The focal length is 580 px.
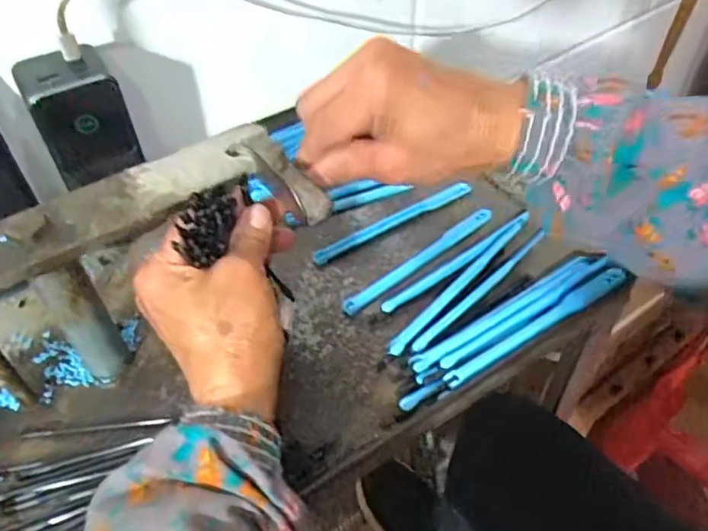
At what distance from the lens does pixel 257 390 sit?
10.76 inches

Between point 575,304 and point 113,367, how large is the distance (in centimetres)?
29.0

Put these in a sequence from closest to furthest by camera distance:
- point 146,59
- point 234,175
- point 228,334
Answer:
point 228,334 < point 234,175 < point 146,59

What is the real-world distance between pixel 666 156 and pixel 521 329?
0.423 feet

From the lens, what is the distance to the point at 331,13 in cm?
51.1

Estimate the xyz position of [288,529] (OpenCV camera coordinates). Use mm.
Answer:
(-26, 107, 236)

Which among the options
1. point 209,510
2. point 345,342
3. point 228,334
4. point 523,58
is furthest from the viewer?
point 523,58

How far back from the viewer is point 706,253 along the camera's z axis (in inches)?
11.33

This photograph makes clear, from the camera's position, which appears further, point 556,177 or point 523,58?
point 523,58

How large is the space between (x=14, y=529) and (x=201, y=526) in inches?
5.61

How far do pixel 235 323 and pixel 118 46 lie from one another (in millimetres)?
248

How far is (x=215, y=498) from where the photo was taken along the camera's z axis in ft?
0.753

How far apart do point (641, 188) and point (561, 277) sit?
120mm

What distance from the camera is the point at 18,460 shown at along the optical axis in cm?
32.9

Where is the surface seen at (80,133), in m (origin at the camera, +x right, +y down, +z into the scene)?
(-0.171, -0.083, 0.366)

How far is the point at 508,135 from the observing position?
0.948 feet

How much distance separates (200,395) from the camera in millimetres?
272

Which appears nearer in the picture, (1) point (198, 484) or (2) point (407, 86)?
(1) point (198, 484)

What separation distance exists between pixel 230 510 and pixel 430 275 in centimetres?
22.5

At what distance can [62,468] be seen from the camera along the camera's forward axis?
322 millimetres

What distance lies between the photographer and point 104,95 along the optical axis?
1.179 feet

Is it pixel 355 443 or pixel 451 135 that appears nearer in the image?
pixel 451 135

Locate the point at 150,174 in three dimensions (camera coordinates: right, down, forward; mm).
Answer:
(-110, -49, 315)
